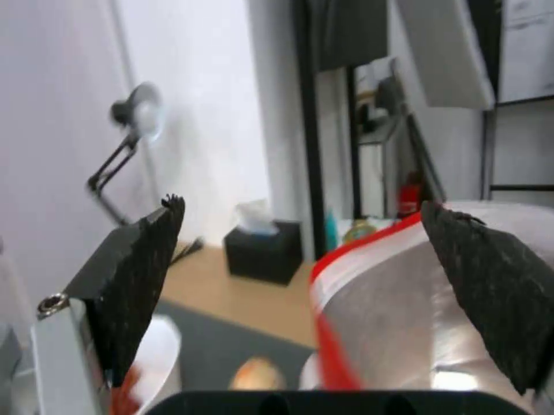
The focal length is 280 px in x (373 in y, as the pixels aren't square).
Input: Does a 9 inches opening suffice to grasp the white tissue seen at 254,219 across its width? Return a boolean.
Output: True
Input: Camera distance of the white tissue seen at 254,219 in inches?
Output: About 30.7 inches from the camera.
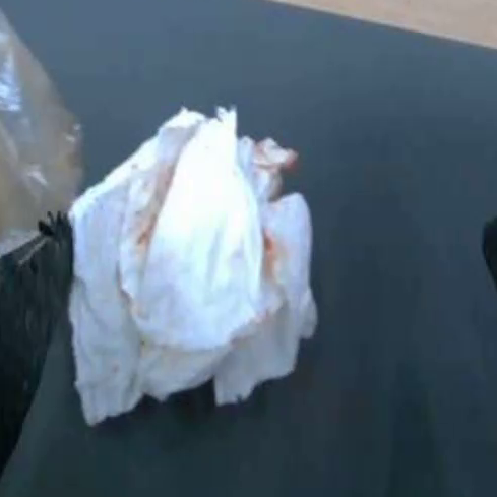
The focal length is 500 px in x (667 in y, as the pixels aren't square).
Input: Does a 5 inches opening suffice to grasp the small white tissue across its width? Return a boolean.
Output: True
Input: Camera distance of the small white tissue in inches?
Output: About 4.1 inches from the camera.
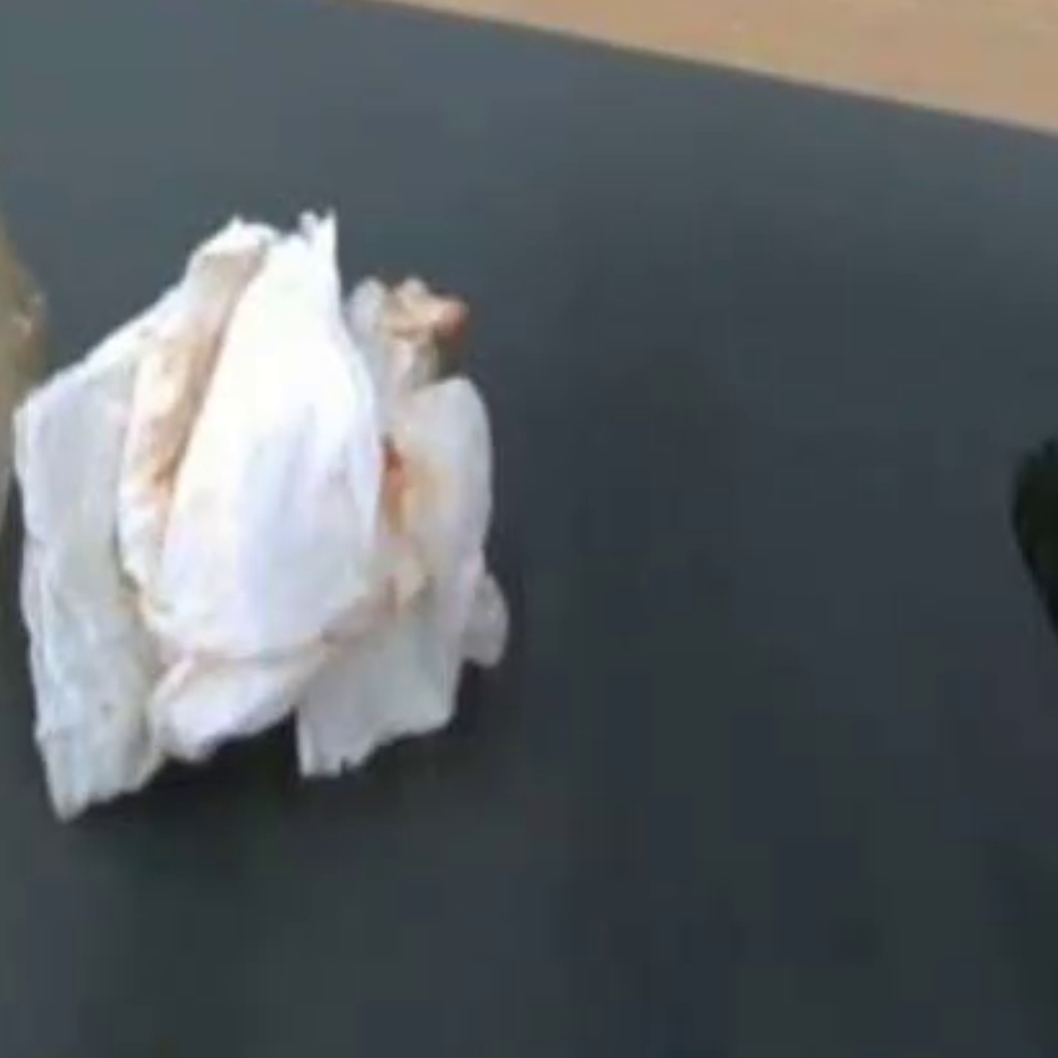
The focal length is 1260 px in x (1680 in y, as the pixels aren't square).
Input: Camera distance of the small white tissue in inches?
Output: About 5.6 inches from the camera.
